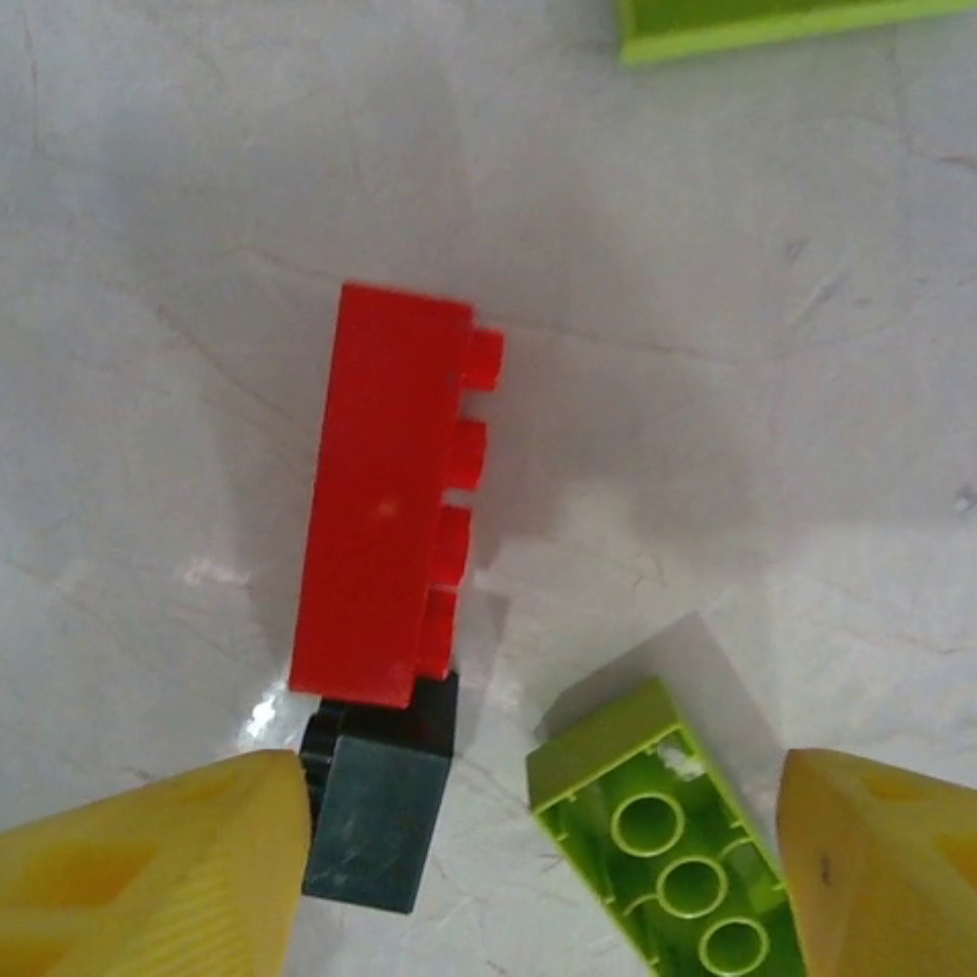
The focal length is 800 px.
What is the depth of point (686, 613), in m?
0.159
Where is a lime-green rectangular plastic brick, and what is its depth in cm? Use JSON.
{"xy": [629, 794], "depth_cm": 14.2}
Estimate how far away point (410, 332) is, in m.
0.114
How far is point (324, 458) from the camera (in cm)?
11.7
